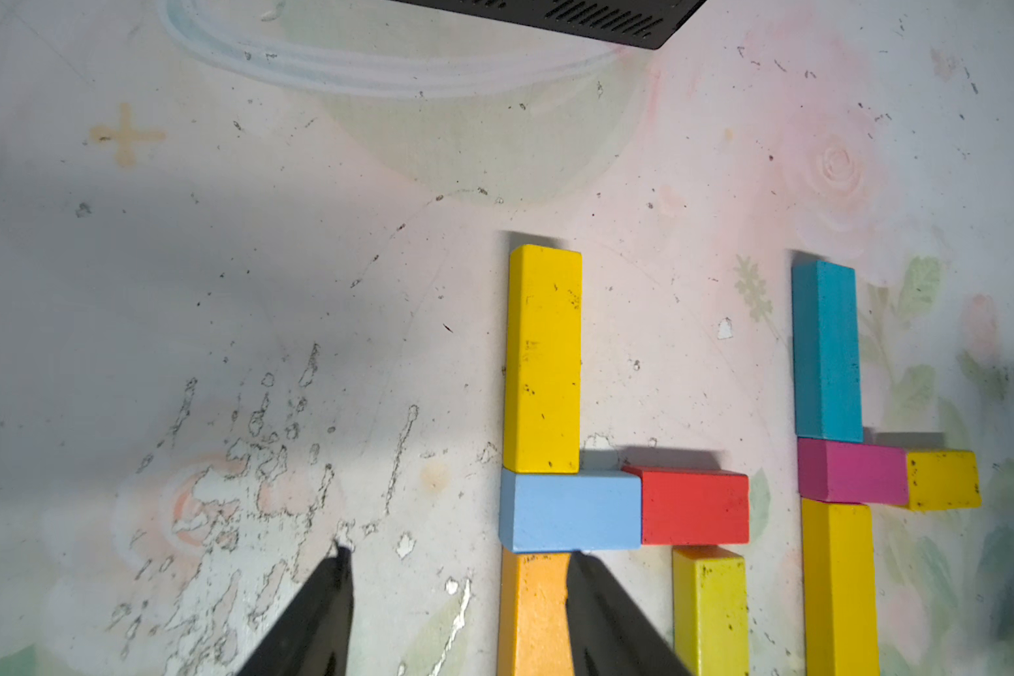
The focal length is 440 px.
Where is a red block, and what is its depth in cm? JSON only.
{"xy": [695, 504], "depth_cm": 19.9}
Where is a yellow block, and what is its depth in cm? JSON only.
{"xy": [543, 311], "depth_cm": 18.9}
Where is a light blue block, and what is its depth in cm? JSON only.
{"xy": [826, 403], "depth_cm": 22.9}
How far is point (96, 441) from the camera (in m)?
0.151
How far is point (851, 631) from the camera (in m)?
0.216
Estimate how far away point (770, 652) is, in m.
0.220
